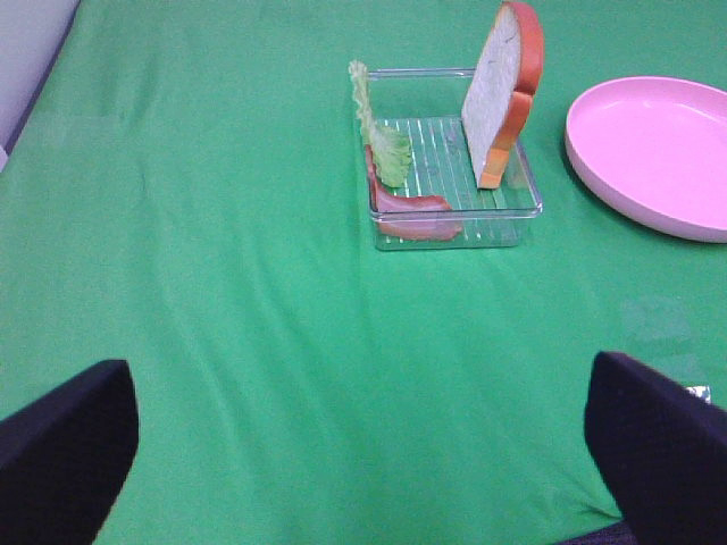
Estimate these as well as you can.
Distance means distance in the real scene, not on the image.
<question>Next, the distance between the spot at pixel (109, 44) and the spot at pixel (637, 156). Round it.</question>
<answer>Taking depth into account, the spot at pixel (109, 44) and the spot at pixel (637, 156) are 58 centimetres apart.</answer>
<question>Need the farther of the plate and the spot at pixel (570, 412) from the camera.</question>
<answer>Looking at the plate and the spot at pixel (570, 412), the one further back is the plate.</answer>
